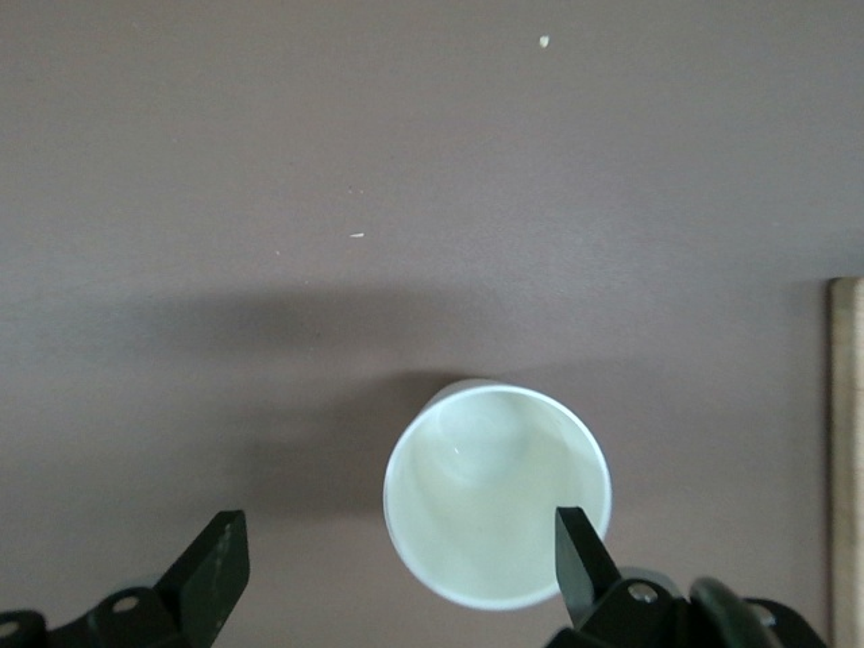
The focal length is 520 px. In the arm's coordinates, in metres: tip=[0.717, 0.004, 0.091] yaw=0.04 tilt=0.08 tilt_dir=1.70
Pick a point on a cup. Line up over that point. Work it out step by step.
Cup: pixel (493, 455)
Going straight down, the gripper lands at: (405, 488)
Error right in the image ≈ 0.039 m
Error up in the image ≈ -0.007 m, ignoring height (the point only appears above the landing spot because of the viewpoint)
Image right, in the arm's axes = (cos(yaw), sin(yaw)) = (cos(0.04), sin(0.04)) = (0.999, 0.040)
Image up, in the arm's axes = (-sin(yaw), cos(yaw)) = (-0.040, 0.999)
Move = error right · image right + error up · image up = 0.039 · (0.999, 0.040) + (-0.007) · (-0.040, 0.999) = (0.039, -0.005) m
Goal = tip + move = (0.717, 0.004) + (0.039, -0.005) = (0.756, -0.001) m
Distance to move = √(0.039² + (-0.005)²) = 0.039 m
Already lined up (within 0.02 m)? 0.039 ≥ 0.02, so no
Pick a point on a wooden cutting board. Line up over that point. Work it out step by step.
Wooden cutting board: pixel (841, 579)
Going straight down, the gripper lands at: (405, 488)
Error right in the image ≈ 0.207 m
Error up in the image ≈ -0.070 m
Image right, in the arm's axes = (cos(yaw), sin(yaw)) = (cos(0.04), sin(0.04)) = (0.999, 0.040)
Image up, in the arm's axes = (-sin(yaw), cos(yaw)) = (-0.040, 0.999)
Move = error right · image right + error up · image up = 0.207 · (0.999, 0.040) + (-0.070) · (-0.040, 0.999) = (0.210, -0.062) m
Goal = tip + move = (0.717, 0.004) + (0.210, -0.062) = (0.927, -0.058) m
Distance to move = √(0.210² + (-0.062)²) = 0.219 m
Already lined up (within 0.02 m)? 0.219 ≥ 0.02, so no
